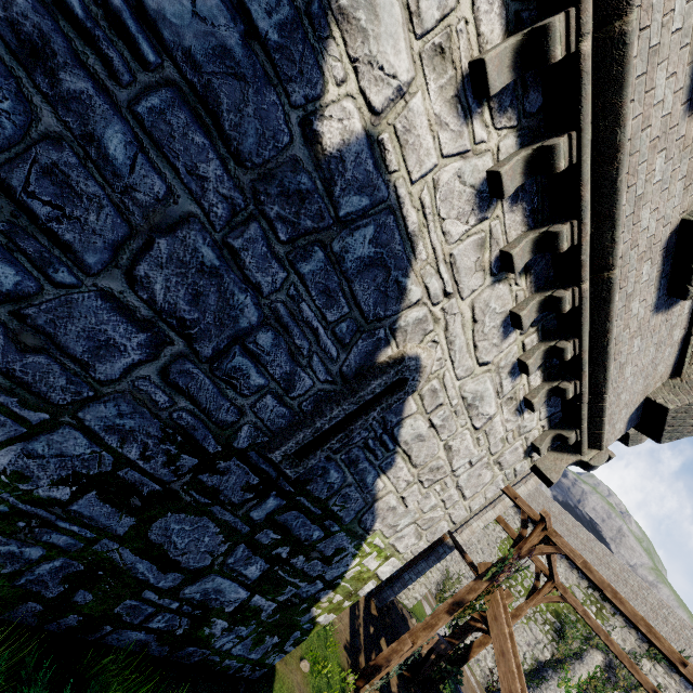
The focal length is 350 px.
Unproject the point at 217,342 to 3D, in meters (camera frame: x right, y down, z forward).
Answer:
(-1.28, -0.04, 3.43)

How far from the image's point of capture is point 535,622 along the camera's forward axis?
30516mm

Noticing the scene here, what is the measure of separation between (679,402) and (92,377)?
9666 mm

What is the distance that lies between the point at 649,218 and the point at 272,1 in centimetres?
497

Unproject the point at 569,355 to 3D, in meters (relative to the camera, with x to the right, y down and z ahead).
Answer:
(3.50, 0.14, 5.45)

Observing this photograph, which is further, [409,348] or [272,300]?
[409,348]

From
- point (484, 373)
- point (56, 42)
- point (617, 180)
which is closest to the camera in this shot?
point (56, 42)

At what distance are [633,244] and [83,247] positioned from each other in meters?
6.21

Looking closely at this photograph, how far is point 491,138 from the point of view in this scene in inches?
143

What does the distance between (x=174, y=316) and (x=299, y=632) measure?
22.4 feet

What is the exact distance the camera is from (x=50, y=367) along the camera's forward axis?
294 centimetres

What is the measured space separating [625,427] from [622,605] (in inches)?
231

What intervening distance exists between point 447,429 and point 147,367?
14.5 feet

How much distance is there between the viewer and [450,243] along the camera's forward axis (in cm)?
403

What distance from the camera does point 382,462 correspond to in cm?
537

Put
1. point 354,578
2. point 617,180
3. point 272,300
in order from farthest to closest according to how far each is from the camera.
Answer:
point 354,578
point 617,180
point 272,300

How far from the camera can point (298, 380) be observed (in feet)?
13.2

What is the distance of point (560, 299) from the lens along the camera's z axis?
4.79m

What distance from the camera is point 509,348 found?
536 cm

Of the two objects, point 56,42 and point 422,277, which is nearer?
point 56,42

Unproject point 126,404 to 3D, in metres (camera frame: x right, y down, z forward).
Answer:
(-2.13, 0.56, 3.34)

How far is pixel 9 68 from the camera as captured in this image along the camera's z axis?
212 centimetres

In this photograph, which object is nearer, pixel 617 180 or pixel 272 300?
pixel 272 300
